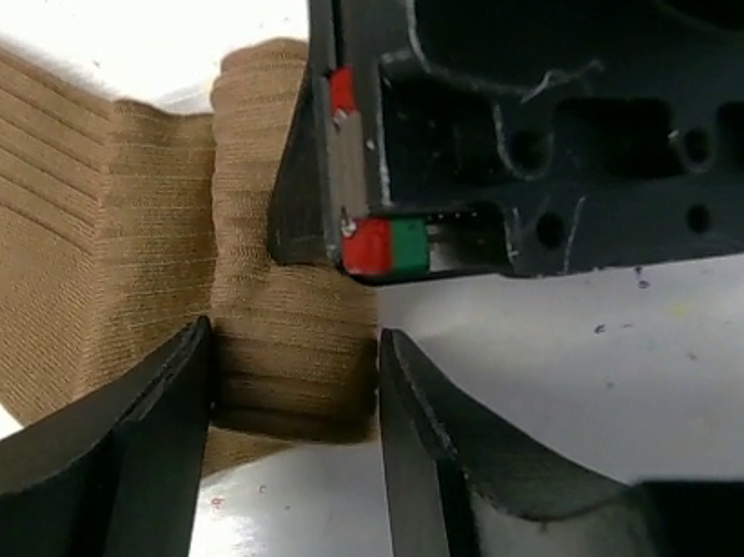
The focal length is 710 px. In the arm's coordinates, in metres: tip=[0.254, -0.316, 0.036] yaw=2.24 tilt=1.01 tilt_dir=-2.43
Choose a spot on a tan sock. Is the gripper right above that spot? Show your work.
Tan sock: pixel (22, 224)
Spot straight below the gripper: (295, 341)
Offset right in the image ≈ -0.072 m
Offset up in the image ≈ 0.029 m
Image right, in the arm's axes = (cos(yaw), sin(yaw)) = (cos(2.24), sin(2.24)) = (-0.620, 0.784)
Image up, in the arm's axes = (-sin(yaw), cos(yaw)) = (-0.784, -0.620)
Move = offset right * image right + offset up * image up = -0.072 * (-0.620, 0.784) + 0.029 * (-0.784, -0.620) = (0.022, -0.074) m
Target = tip + move = (0.254, -0.316) + (0.022, -0.074) = (0.276, -0.390) m
Length of the move = sqrt(0.022^2 + (-0.074)^2) = 0.077 m
Lined up (within 0.02 m)? 0.077 >= 0.02, so no
